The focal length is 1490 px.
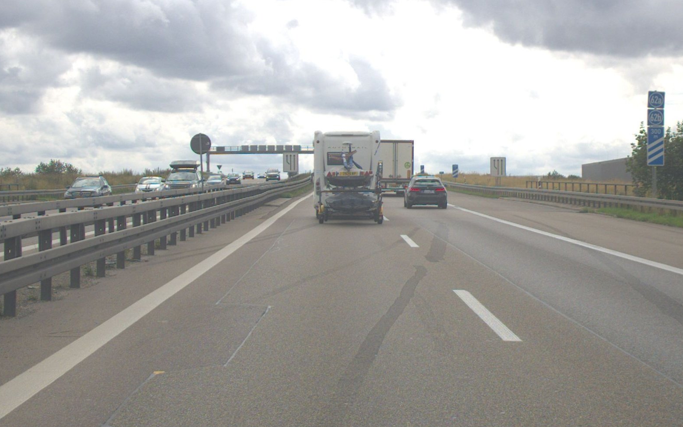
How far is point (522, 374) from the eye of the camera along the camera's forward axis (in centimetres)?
1129

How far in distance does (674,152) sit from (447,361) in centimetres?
4743

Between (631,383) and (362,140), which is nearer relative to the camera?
(631,383)

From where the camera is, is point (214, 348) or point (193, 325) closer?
point (214, 348)

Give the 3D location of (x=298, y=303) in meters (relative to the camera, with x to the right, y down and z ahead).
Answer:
(-0.50, 1.04, 17.38)

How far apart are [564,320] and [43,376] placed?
634 centimetres

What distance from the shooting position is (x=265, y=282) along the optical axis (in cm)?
2064

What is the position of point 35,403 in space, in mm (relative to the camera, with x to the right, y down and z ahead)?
(-2021, 1249, 9886)

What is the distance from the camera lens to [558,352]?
1275 centimetres

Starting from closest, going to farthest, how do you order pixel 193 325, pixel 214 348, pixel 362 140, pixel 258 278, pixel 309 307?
pixel 214 348, pixel 193 325, pixel 309 307, pixel 258 278, pixel 362 140

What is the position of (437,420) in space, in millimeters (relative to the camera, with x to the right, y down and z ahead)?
(595, 1263, 9188)

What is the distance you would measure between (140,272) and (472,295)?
620cm

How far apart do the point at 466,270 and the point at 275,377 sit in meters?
12.4

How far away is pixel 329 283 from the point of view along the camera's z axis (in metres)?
20.4

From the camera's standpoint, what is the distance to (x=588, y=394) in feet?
33.6

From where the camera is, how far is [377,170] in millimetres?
41546

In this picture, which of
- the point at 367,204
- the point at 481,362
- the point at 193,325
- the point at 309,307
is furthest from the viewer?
the point at 367,204

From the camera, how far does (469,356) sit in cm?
1222

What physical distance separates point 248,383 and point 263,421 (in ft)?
5.53

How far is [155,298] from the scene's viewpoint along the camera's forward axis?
17.9 m

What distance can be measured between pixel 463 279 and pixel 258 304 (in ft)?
16.1

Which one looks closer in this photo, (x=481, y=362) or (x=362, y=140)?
(x=481, y=362)

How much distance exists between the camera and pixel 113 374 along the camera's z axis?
447 inches
